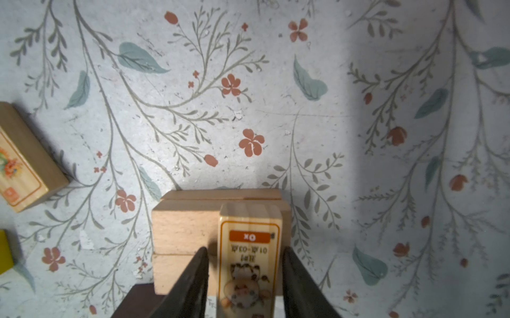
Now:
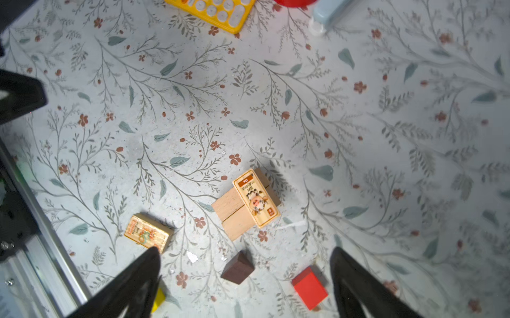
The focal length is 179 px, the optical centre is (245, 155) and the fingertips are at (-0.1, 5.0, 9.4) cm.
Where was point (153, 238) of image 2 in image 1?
[12, 176]
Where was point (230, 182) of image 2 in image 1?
[215, 179]
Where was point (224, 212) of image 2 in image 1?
[170, 241]
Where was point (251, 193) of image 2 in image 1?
[246, 268]
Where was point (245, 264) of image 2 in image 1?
out of view
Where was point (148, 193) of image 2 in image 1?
[45, 77]
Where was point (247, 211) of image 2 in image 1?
[211, 283]
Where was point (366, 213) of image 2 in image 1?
out of view
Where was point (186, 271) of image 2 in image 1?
[66, 253]
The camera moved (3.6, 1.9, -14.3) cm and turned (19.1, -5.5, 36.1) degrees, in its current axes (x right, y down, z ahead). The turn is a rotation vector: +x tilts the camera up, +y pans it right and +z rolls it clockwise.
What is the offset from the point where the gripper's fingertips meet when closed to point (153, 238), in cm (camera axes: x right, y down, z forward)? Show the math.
Match in image 1: (12, 176)
Lens distortion: small
Without the rotation = (12, 176) rotated by (-19.1, 5.5, -36.1) degrees = (85, 384)
Parallax in y = 384 - 238 = 146 px
Pixels from centre = 384 - 155 = 229 px
Depth = (focal length · move down - pixels from centre · move ahead) / parallax = (179 · 1.9 - 229 · (-14.3)) / 146 = (340.1 - (-3274.7)) / 146 = 3614.8 / 146 = 24.8 cm
Right of the camera ≈ -12.8 cm
Down from the camera ≈ 10.7 cm
Offset = (right, down, depth) - fingertips = (-12.8, 10.7, 24.8) - (-0.1, 5.0, 9.4) = (-12.7, 5.7, 15.4) cm
Between the fingers? no
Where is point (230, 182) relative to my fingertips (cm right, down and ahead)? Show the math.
Match in image 1: (215, 179)
Lens distortion: small
Without the rotation = (215, 179) rotated by (-19.1, 5.5, -36.1) degrees = (271, 250)
Parallax in y = 250 - 182 = 68 px
Pixels from centre = 250 - 155 = 95 px
Depth = (focal length · move down - pixels from centre · move ahead) / parallax = (179 · 1.9 - 95 · (-14.3)) / 68 = (340.1 - (-1358.5)) / 68 = 1698.6 / 68 = 25.0 cm
Right of the camera ≈ -2.1 cm
Down from the camera ≈ 3.6 cm
Offset = (right, down, depth) - fingertips = (-2.1, 3.6, 25.0) - (-0.1, 5.0, 9.4) = (-2.0, -1.4, 15.6) cm
Between the fingers? no
